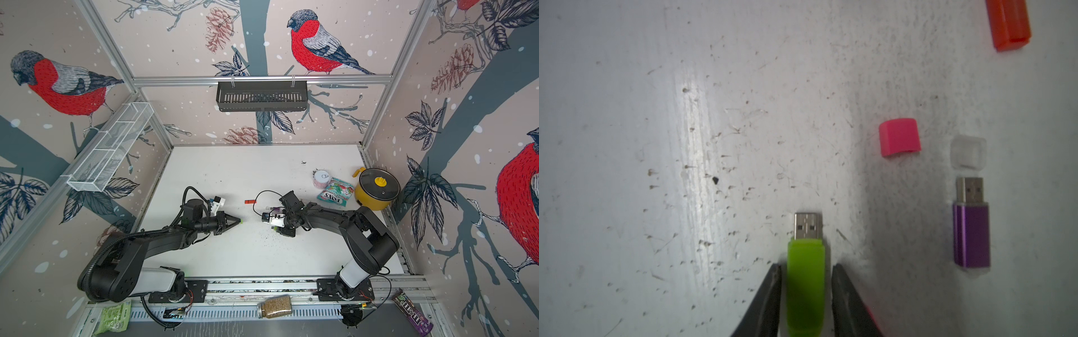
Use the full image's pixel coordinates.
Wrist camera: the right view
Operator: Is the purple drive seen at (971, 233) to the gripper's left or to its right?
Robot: right
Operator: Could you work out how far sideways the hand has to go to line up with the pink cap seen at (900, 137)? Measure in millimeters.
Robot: right 48
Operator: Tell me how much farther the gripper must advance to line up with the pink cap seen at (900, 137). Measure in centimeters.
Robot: 3.2
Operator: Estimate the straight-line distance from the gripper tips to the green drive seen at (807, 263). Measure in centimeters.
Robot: 1.0
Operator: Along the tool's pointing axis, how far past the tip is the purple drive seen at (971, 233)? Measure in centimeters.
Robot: 1.3
